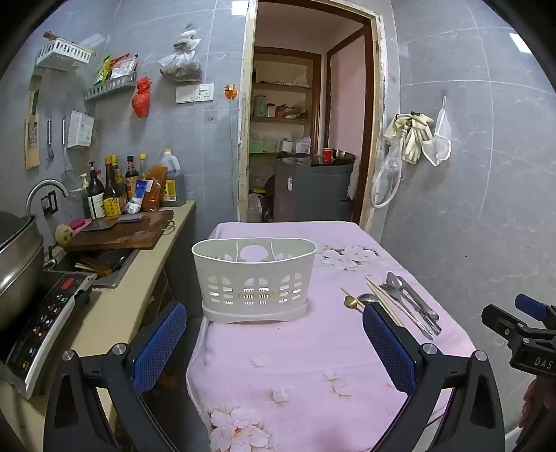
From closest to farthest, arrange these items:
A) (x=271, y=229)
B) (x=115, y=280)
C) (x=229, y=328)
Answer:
(x=229, y=328) → (x=115, y=280) → (x=271, y=229)

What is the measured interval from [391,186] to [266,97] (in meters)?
1.656

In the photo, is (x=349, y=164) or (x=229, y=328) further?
(x=349, y=164)

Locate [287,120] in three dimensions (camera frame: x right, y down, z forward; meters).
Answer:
(0.135, -1.307, 2.034)

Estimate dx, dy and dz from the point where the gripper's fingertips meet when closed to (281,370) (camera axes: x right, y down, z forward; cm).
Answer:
(1.0, 14.0, 12.5)

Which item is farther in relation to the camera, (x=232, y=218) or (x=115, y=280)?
(x=232, y=218)

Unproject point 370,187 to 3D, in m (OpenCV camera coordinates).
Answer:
(0.544, -0.315, 1.105)

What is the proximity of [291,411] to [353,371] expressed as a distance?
0.367 ft

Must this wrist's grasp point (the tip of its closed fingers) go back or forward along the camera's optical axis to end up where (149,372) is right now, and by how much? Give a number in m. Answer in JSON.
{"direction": "back", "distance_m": 0.069}

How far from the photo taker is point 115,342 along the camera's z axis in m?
0.248

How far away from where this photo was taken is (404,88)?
30.56 inches

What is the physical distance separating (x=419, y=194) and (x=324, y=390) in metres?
1.015

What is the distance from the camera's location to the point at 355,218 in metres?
1.279

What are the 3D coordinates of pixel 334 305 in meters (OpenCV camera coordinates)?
(0.113, 0.120, 0.385)

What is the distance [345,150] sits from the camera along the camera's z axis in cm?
162.3

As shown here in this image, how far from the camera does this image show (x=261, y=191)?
6.851 feet

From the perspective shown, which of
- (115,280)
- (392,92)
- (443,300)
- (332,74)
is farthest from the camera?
(332,74)

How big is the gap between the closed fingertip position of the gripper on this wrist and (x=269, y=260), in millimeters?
233

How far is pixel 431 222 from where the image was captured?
0.803m

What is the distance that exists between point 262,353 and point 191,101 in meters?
0.954

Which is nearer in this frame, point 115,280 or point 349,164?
point 115,280

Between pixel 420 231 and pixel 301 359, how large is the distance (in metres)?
0.946

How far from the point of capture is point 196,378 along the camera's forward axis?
237 mm

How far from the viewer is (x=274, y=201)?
6.124 ft

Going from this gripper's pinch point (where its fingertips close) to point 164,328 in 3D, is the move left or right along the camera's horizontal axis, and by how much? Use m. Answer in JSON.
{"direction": "left", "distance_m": 0.049}

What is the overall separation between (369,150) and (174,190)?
1.022 meters

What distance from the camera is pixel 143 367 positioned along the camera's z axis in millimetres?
59
